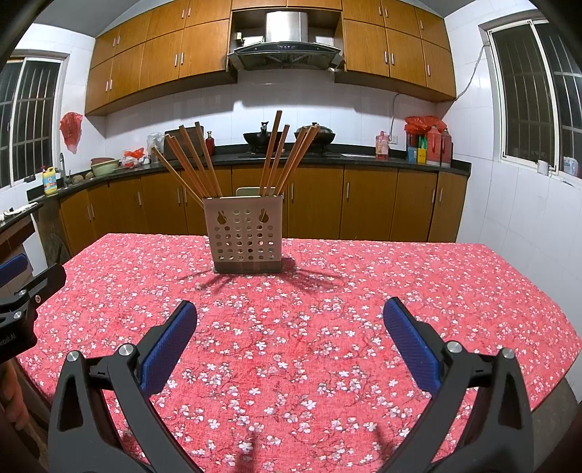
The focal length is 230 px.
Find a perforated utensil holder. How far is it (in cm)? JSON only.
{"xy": [245, 227], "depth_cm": 36.9}
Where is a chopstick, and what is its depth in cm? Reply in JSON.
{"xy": [267, 187], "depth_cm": 34.1}
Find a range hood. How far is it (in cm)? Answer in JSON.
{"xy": [286, 46], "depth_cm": 119.5}
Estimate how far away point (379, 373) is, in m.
0.205
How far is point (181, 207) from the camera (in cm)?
151.5
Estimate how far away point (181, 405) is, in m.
0.159
